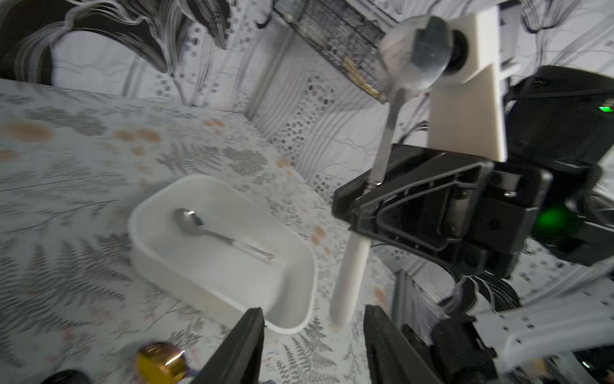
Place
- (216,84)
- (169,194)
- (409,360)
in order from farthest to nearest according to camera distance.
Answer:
(216,84), (169,194), (409,360)

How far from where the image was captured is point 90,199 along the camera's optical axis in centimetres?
28.0

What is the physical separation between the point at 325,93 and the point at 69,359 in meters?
0.704

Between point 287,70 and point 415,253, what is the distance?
0.733 metres

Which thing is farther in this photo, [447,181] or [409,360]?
[447,181]

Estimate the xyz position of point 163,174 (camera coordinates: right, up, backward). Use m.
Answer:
(-0.257, 0.030, -0.376)

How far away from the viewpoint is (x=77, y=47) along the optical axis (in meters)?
0.361

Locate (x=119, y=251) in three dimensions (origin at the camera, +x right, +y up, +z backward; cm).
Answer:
(-23.2, -6.6, -26.1)

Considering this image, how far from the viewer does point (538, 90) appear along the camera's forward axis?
6.28 inches

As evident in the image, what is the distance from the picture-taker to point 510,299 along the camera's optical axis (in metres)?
0.605

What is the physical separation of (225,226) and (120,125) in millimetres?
257

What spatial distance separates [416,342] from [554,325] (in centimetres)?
25.3

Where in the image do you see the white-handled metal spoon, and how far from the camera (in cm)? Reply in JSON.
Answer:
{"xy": [350, 276], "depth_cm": 12.4}

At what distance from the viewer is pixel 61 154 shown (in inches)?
11.57

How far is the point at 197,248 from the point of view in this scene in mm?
320

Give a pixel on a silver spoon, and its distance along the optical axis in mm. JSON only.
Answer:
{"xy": [213, 232], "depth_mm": 350}

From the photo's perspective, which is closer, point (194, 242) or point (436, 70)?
point (436, 70)

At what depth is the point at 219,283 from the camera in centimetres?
30.6

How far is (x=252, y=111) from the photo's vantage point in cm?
78.5

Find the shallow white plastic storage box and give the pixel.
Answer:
[216,292]
